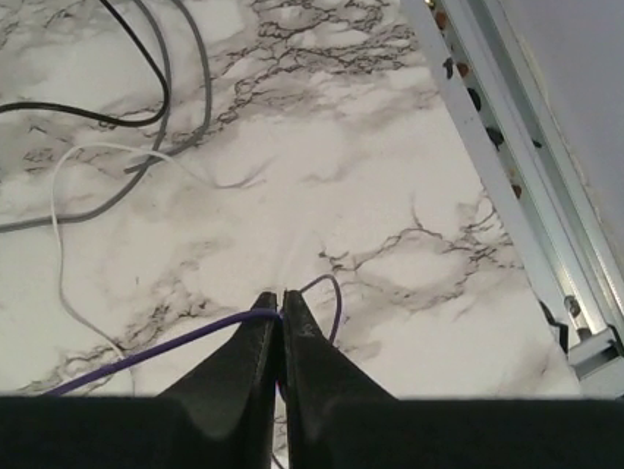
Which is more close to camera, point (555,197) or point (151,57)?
Point (151,57).
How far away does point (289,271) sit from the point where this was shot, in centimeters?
Somewhere near 29.5 centimeters.
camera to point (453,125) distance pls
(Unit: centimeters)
Somewhere near 30.7 centimeters.
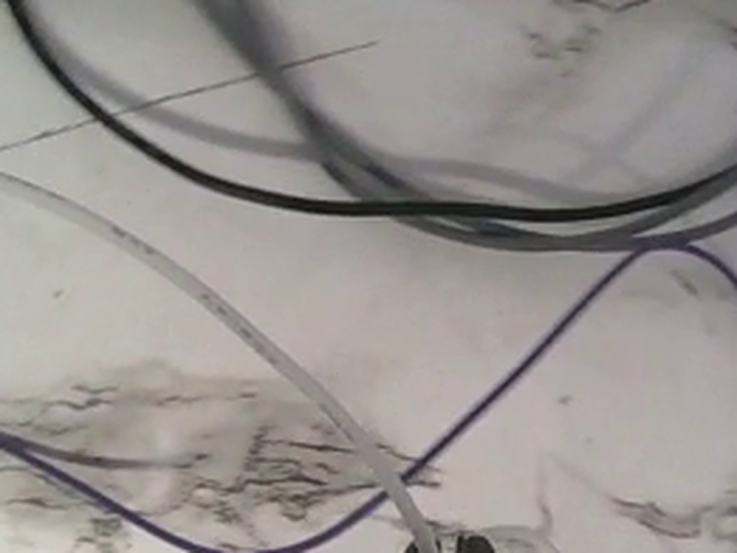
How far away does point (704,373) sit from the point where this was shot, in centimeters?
Somewhere near 23.2 centimeters.
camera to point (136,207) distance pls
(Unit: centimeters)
Somewhere near 21.4 centimeters.
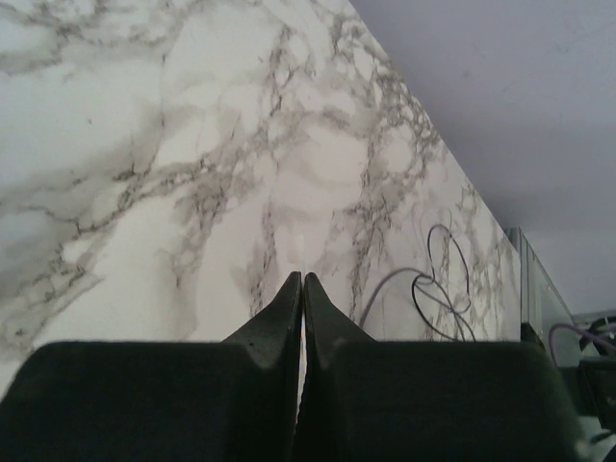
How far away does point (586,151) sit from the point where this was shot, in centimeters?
Somewhere near 59.4 centimeters.
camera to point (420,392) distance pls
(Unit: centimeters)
Somewhere near 3.1 centimeters.
